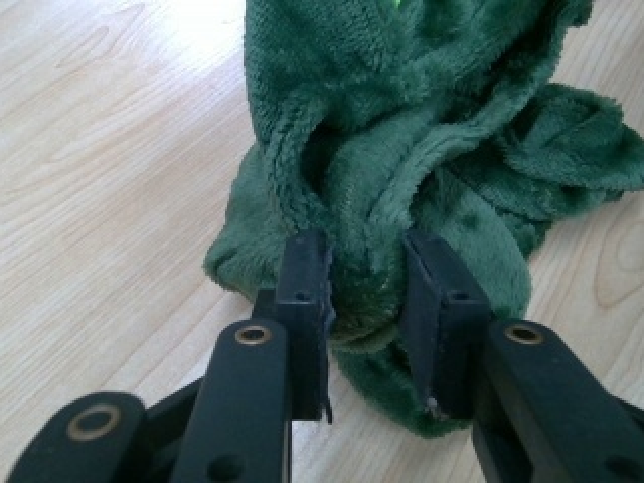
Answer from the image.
Input: dist the cloth seen at (415, 121) to the spot at pixel (371, 194) (cm)? Number only.
Output: 2.5
Input: From the camera, how far is the cloth seen at (415, 121) (cm)? Number only.
Output: 10.9
Input: Please give distance of the spot at pixel (516, 296) from the spot at pixel (395, 212). [cm] Number only.
Output: 5.8
Input: Quick one: depth of the spot at pixel (371, 194) (cm)? Number only.
Output: 9.9
Input: Which has the lower depth value, the spot at pixel (63, 308) or the spot at pixel (516, 296)?
Output: spot at pixel (516, 296)
